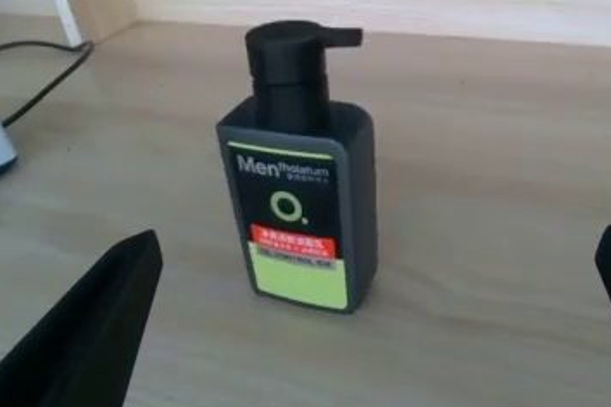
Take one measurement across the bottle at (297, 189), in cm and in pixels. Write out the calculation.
Physical size ≈ 13.5 cm
Edges: (291, 21), (302, 303)
Size in pixels = √((302 − 291)² + (303 − 21)²) = 282 px
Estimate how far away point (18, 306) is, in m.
0.322
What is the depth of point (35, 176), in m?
0.427
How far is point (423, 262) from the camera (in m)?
0.325
